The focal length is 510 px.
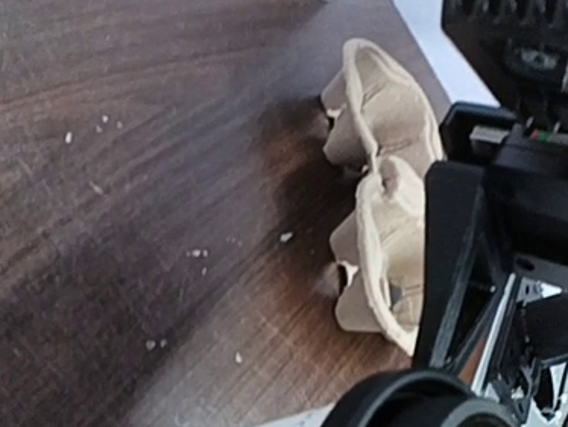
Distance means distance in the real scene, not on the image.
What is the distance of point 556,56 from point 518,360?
40.0 centimetres

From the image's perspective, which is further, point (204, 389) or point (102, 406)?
point (204, 389)

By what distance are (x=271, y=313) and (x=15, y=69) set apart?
0.530ft

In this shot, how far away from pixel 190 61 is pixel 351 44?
0.108m

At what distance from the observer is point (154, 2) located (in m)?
0.264

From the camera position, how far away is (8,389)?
0.481 ft

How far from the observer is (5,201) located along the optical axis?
0.171m

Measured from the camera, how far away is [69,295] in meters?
0.176

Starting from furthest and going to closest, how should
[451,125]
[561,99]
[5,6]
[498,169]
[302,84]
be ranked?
[302,84] → [5,6] → [451,125] → [498,169] → [561,99]

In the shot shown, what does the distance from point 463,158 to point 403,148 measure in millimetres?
192

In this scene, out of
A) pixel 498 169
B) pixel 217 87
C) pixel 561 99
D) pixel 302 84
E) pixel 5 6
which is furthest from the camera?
pixel 302 84

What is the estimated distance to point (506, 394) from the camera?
376 mm

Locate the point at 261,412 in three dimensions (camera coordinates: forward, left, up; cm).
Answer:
(21.6, 1.1, -8.8)

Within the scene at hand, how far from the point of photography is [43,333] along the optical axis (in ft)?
0.536

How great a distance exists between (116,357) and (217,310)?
55 millimetres

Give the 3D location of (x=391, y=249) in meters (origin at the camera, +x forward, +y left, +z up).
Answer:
(0.319, -0.068, -0.023)

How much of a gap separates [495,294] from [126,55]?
199 millimetres

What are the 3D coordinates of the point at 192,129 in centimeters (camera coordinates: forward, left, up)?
(25.2, 4.6, 4.2)

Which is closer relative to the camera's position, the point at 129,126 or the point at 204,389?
the point at 204,389

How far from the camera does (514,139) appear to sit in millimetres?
145

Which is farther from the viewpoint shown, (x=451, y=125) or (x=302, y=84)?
(x=302, y=84)

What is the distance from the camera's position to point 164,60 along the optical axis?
0.256 metres

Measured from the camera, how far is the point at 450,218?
0.148 m
